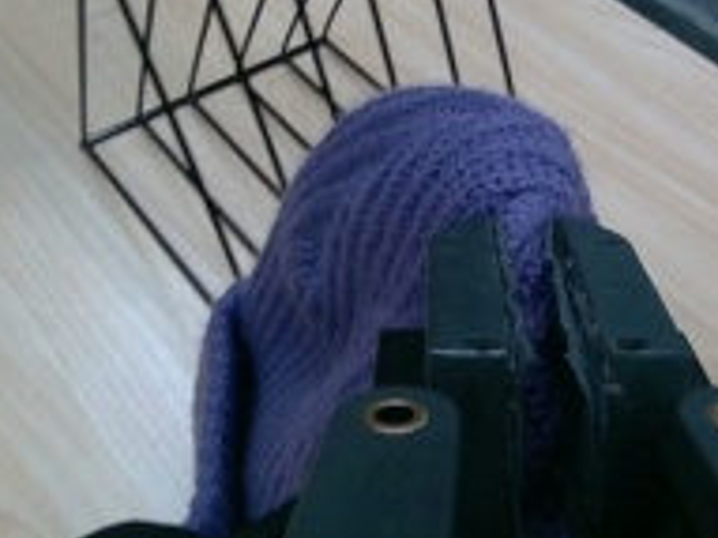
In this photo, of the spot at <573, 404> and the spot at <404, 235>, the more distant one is the spot at <404, 235>.
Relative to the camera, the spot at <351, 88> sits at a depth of 0.48 m.
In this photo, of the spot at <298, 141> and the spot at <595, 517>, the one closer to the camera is the spot at <595, 517>.
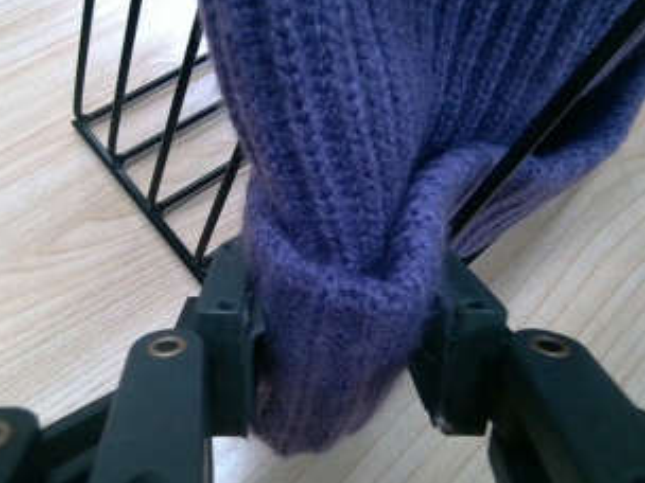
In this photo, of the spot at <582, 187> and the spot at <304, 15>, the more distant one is the spot at <582, 187>.
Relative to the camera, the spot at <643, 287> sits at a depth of 0.19 m.
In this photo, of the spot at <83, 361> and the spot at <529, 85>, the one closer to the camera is the spot at <529, 85>.
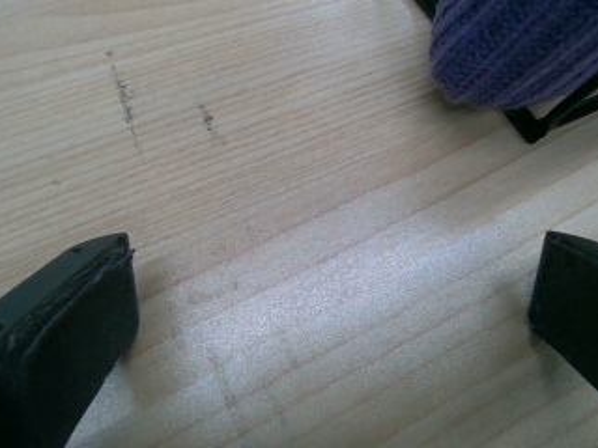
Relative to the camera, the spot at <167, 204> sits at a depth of 0.11 m.
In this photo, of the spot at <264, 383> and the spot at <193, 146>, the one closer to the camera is the spot at <264, 383>.
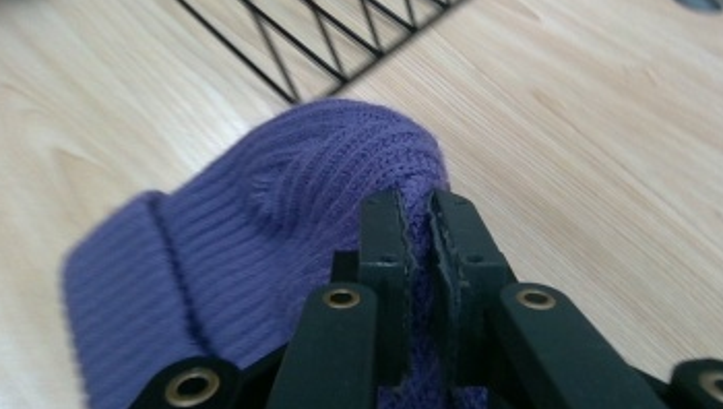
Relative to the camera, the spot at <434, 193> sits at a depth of 0.11 m.
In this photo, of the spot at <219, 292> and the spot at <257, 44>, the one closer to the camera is the spot at <219, 292>.
